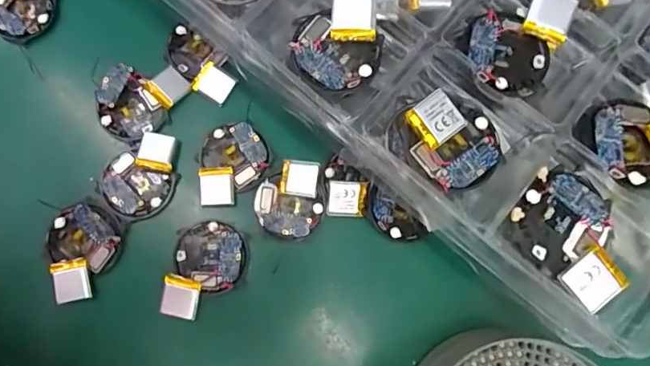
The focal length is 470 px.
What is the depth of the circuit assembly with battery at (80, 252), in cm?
27.3
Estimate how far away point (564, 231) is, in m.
0.203
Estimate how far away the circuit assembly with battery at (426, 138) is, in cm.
22.0
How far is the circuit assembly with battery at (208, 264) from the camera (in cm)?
27.3
